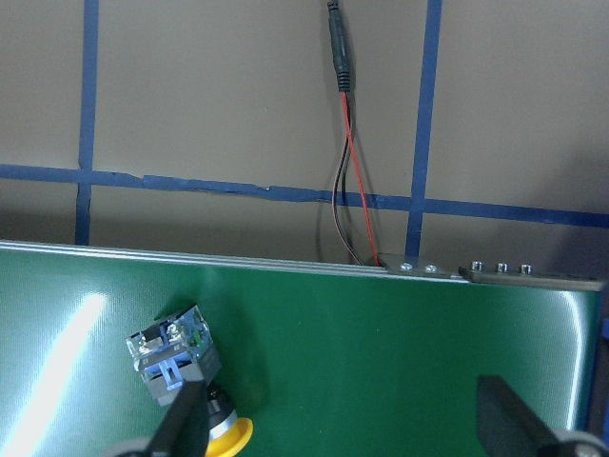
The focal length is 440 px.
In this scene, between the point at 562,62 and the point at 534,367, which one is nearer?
the point at 534,367

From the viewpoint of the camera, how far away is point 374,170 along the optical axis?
0.313 metres

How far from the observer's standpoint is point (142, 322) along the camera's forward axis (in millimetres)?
249

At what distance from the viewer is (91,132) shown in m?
0.311

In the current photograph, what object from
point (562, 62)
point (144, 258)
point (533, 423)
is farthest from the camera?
point (562, 62)

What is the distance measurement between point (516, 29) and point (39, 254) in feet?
1.099

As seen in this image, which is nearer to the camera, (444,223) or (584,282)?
(584,282)

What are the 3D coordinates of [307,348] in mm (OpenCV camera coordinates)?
(1, 68, 250)

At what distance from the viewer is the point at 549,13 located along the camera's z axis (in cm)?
30.3

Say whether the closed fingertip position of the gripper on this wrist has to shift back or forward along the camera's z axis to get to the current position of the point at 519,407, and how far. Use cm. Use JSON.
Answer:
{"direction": "back", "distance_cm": 3.9}

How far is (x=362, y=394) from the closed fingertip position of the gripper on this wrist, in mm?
102

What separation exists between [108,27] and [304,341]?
250 mm

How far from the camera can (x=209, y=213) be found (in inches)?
12.43

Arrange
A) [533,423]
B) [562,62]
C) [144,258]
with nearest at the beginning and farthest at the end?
[533,423], [144,258], [562,62]

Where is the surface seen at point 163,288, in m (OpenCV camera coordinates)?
(-0.080, 0.033, 0.247)

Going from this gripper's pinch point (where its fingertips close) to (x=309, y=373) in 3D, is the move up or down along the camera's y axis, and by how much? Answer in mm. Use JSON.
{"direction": "down", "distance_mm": 25}

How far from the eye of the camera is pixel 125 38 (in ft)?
1.001

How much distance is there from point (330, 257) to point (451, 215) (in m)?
0.091

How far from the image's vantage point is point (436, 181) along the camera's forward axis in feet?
1.028

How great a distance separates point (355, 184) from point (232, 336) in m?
0.136

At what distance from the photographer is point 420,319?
248mm

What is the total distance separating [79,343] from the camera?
25.0cm

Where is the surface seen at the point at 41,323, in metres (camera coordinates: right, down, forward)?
(-0.150, 0.053, 0.249)

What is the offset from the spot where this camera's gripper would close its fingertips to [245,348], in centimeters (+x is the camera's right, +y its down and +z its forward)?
(-4.6, 1.0, 9.0)

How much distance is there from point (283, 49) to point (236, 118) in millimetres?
57

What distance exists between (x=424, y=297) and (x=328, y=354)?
0.063 metres
